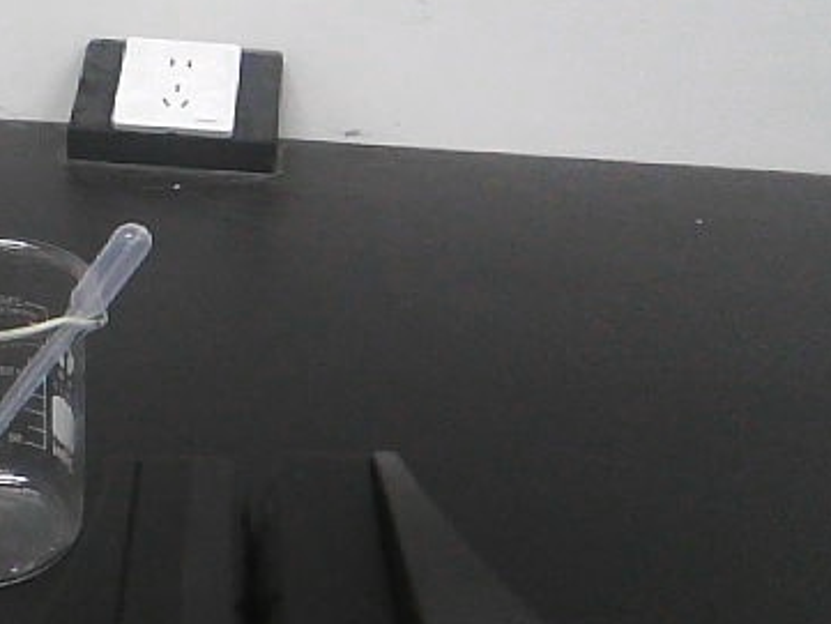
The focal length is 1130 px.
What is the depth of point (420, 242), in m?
0.690
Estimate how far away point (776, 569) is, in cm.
41.3
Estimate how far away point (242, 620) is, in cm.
9.0
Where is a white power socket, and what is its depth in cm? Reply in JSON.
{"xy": [178, 84], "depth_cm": 81.3}
